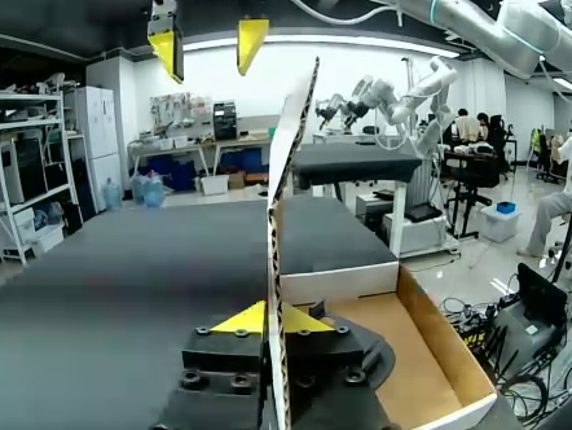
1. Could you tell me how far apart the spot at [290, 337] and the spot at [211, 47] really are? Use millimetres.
~5374mm
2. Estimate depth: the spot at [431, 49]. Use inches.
~172.9in
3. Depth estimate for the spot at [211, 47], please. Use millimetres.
~4233mm
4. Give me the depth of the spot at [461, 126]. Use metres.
~4.041m
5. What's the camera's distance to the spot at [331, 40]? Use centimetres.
~429.5cm
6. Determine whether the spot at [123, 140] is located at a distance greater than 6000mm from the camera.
no
